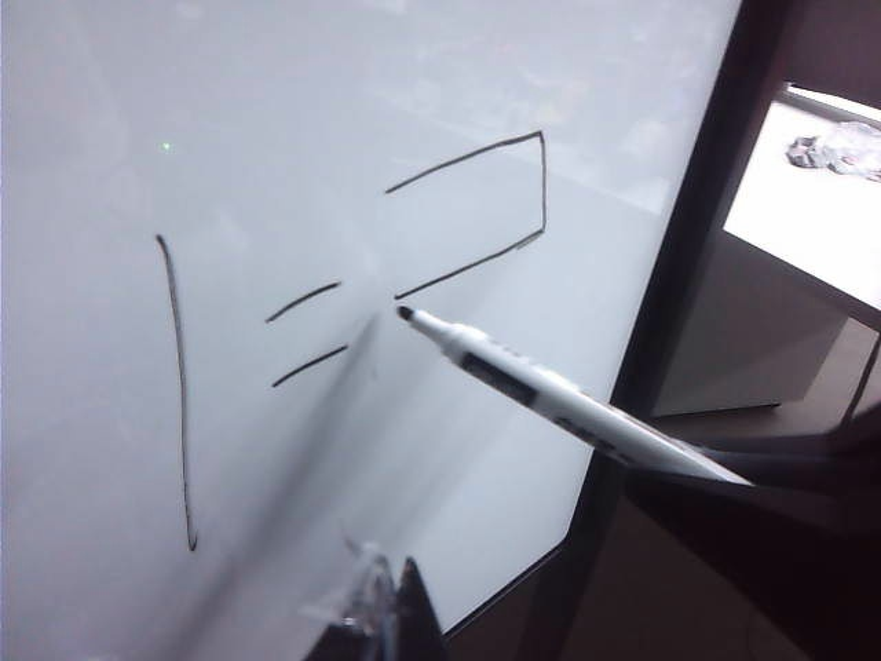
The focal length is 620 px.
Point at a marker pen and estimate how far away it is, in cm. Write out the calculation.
Pixel: (540, 389)
Opposite edges: (398, 313), (695, 476)
Apparent size = √((695 - 398)² + (476 - 313)²) = 339 px
Physical size ≈ 11.8 cm
Depth = focal length × physical size / apparent size = 620 × 11.8 / 339 = 21.6 cm
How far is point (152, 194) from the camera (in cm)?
15.8
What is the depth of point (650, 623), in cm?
118.3
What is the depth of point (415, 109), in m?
0.198
